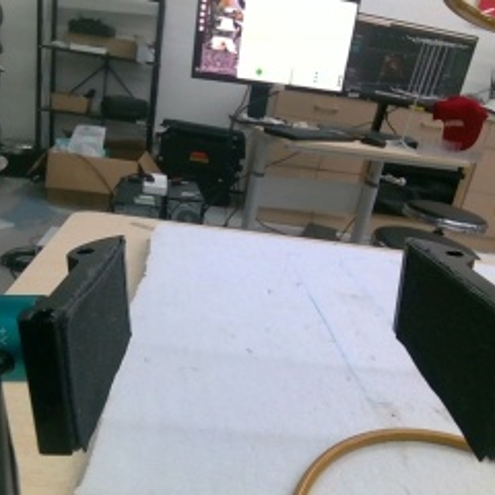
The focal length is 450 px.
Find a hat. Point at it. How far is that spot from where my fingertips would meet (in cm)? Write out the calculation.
Where the fingertips would meet: at (259, 277), depth ≈ 11.4 cm
Hat: at (458, 110), depth ≈ 166.9 cm
Forward = object depth - fingertip depth = 166.9 - 11.4 = 155.5 cm
Right of the fingertips ≈ 88.1 cm
Down from the fingertips ≈ -52.3 cm
Total distance = sqrt(forward^2 + right^2 + down^2) = sqrt(155.5^2 + 88.1^2 + (-52.3)^2) = 186.2 cm
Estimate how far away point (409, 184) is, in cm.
280.1
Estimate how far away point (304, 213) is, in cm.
273.4
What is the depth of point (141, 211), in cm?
154.5
